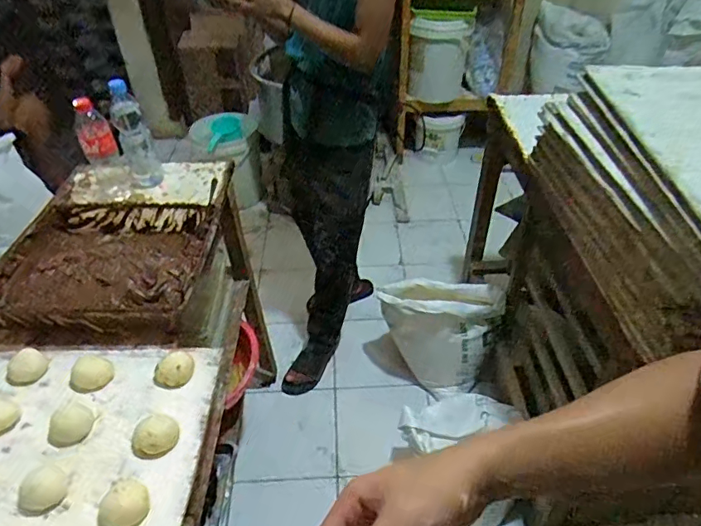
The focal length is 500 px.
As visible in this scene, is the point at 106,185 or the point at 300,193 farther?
the point at 300,193

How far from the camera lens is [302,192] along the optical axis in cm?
172.4

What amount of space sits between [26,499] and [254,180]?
1.968m

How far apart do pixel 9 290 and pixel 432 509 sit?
855 millimetres

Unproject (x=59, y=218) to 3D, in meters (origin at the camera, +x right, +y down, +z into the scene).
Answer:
(-0.619, -0.095, 1.075)

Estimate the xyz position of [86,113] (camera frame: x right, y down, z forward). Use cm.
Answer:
(-55.7, -31.6, 106.5)

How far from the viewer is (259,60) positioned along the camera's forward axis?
2.275 m

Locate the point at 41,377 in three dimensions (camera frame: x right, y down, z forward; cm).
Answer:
(-47.3, 17.5, 77.5)

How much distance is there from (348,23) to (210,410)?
0.803 m

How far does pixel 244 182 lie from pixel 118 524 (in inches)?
78.05

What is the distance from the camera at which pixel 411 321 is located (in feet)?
2.994

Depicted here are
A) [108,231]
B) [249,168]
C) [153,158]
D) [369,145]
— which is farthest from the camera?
[249,168]

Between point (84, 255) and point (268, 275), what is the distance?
137.1 cm

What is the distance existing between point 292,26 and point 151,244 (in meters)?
0.640

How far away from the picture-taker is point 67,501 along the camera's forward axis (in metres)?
0.640

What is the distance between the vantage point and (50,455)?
2.250 ft

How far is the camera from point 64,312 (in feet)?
2.872

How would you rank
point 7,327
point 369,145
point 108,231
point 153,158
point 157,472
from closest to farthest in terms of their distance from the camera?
point 157,472
point 7,327
point 108,231
point 153,158
point 369,145

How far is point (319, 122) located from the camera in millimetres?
1541

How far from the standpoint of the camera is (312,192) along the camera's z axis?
1.685 m

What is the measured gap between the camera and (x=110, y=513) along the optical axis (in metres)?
0.632

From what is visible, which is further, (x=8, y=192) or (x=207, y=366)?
(x=8, y=192)

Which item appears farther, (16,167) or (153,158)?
(16,167)
